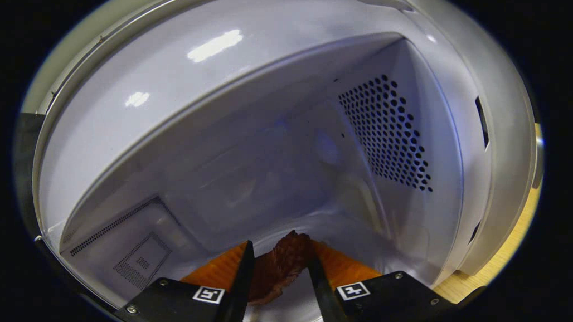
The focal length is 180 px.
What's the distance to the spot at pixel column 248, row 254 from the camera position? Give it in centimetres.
~10.5 cm
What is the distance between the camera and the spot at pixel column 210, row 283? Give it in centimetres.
~6.2 cm
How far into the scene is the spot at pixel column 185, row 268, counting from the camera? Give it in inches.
~8.6 in
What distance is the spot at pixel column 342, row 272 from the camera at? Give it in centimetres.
~7.4 cm
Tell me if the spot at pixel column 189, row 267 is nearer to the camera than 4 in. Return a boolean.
false
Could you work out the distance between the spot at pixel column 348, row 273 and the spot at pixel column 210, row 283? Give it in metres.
~0.069 m
